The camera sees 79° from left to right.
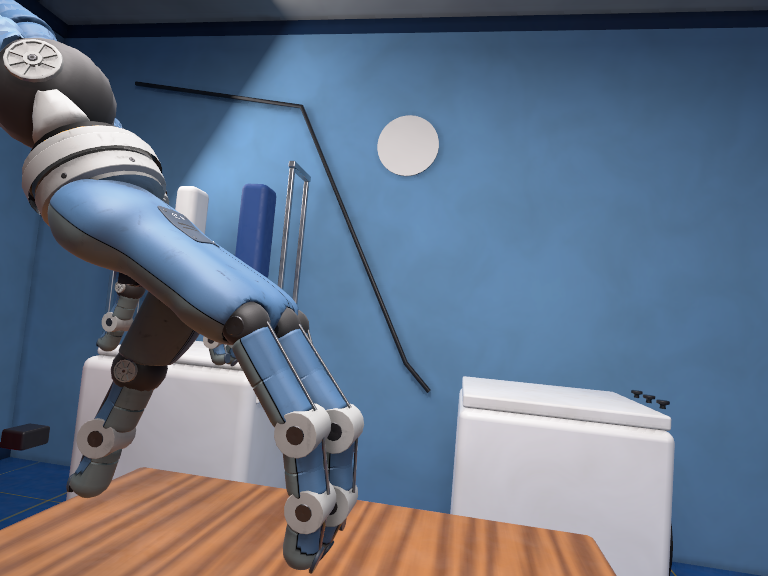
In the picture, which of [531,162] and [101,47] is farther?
[101,47]

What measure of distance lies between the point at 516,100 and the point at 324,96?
1197 mm

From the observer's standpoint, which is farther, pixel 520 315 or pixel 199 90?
pixel 199 90

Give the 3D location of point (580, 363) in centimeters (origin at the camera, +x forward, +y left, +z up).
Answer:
(264.1, -110.5, -42.5)

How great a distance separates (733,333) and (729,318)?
8.2 centimetres

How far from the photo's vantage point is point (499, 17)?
2.868m

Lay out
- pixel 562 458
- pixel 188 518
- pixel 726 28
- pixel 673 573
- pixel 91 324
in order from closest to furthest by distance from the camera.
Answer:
pixel 188 518, pixel 562 458, pixel 673 573, pixel 726 28, pixel 91 324

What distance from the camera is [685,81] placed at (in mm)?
2667

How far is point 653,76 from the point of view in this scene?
269.7 centimetres

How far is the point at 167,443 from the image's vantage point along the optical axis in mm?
1794

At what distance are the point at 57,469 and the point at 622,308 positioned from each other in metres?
3.622

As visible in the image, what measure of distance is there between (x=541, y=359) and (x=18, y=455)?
11.402ft

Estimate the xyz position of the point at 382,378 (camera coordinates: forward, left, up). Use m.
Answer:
(2.813, 0.009, -0.542)

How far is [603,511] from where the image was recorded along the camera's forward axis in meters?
1.596

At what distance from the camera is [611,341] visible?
2623 mm

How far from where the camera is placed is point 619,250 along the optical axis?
265.4 cm

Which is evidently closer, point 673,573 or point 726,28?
point 673,573

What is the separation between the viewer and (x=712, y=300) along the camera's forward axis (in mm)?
2557

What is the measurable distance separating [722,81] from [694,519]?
94.68 inches

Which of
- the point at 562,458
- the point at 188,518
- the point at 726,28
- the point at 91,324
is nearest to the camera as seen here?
the point at 188,518

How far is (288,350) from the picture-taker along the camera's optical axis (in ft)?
1.010

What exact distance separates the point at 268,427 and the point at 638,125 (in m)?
2.565

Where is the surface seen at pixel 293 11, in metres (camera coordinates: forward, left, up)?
(2.998, 0.578, 1.766)
